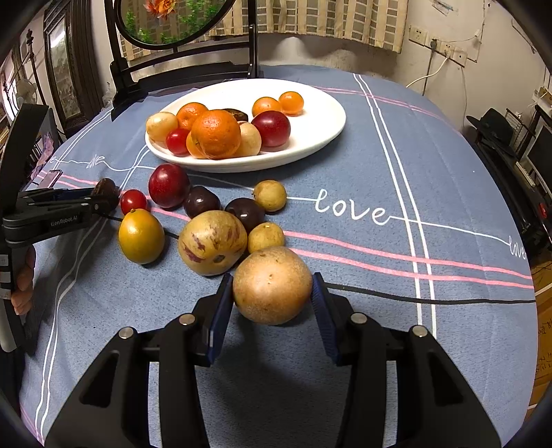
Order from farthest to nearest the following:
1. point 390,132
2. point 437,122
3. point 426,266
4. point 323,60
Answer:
point 323,60
point 437,122
point 390,132
point 426,266

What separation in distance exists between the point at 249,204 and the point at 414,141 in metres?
0.24

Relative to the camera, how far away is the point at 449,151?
221 mm

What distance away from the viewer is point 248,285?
104 millimetres

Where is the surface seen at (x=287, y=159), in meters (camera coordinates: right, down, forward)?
(0.013, -0.057, 0.177)

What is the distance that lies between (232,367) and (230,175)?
0.549 ft

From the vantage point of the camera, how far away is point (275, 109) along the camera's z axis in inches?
8.95

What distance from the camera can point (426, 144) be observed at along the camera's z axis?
22.6 centimetres

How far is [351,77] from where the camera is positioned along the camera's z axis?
38.0cm

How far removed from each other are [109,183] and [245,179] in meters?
0.15

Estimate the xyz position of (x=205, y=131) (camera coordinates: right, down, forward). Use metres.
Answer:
(-0.052, -0.072, 0.146)

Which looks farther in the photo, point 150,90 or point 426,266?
point 150,90

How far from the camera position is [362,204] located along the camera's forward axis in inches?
6.79

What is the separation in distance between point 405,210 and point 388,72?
973 mm

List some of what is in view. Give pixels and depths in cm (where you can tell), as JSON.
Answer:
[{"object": "tan fruit", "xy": [273, 285], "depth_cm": 10.1}, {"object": "plate", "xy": [317, 138]}]

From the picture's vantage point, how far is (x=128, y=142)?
0.26 metres

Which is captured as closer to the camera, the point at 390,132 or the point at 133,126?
the point at 390,132

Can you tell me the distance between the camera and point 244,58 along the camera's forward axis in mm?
797
